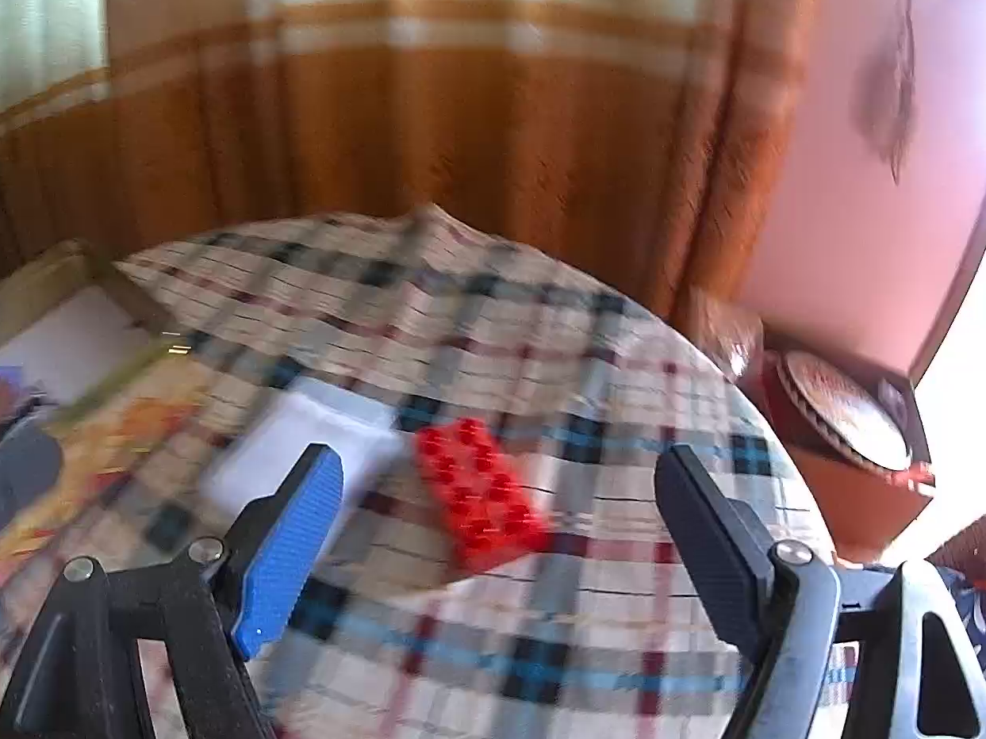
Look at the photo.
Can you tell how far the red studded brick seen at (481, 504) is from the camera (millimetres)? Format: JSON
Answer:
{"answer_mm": 172}
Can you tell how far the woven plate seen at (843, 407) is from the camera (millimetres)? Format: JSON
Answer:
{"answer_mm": 542}
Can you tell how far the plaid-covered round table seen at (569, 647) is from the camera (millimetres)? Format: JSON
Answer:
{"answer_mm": 140}
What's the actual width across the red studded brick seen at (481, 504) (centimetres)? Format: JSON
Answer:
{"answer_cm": 3.6}
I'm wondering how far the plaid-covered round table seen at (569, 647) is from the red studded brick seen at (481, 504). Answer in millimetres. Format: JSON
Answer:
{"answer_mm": 63}
